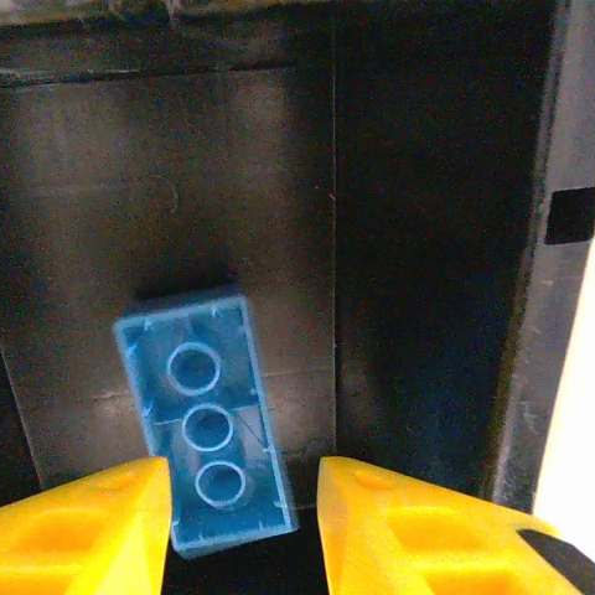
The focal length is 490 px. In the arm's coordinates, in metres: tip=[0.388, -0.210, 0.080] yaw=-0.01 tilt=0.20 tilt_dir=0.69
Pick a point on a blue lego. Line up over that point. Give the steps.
Blue lego: at (189, 347)
Spot straight below the gripper: (228, 416)
Gap right in the image ≈ -0.008 m
Gap up in the image ≈ 0.016 m
Image right, in the arm's axes = (cos(yaw), sin(yaw)) = (cos(-0.01), sin(-0.01)) = (1.000, -0.010)
Image up, in the arm's axes = (-sin(yaw), cos(yaw)) = (0.010, 1.000)
Move = gap right × image right + gap up × image up = -0.008 × (1.000, -0.010) + 0.016 × (0.010, 1.000) = (-0.008, 0.016) m
Target = tip + move = (0.388, -0.210) + (-0.008, 0.016) = (0.380, -0.194) m
Distance to move = √((-0.008)² + 0.016²) = 0.018 m
Lined up before moving (within 0.02 m)? 0.018 < 0.02, so yes
